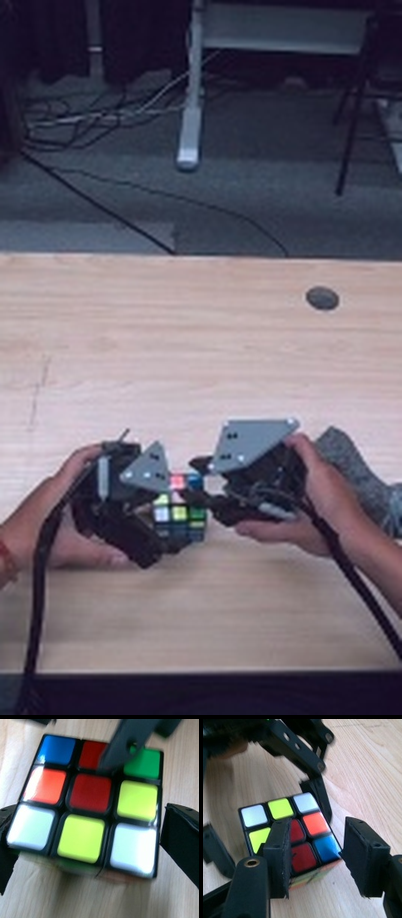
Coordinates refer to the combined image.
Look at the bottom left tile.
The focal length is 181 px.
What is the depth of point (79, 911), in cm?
10.6
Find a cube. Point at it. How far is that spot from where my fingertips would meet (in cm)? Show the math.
Where the fingertips would meet: at (89, 810), depth ≈ 10.8 cm
Cube: at (88, 808), depth ≈ 6.3 cm
Ahead = object depth - fingertip depth = 6.3 - 10.8 = -4.5 cm
Right of the fingertips ≈ -0.2 cm
Down from the fingertips ≈ 0.1 cm
Straight-line distance = √(ahead² + right² + down²) = √((-4.5)² + (-0.2)² + 0.1²) = 4.5 cm
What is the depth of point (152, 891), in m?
0.109
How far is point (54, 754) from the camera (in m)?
0.072
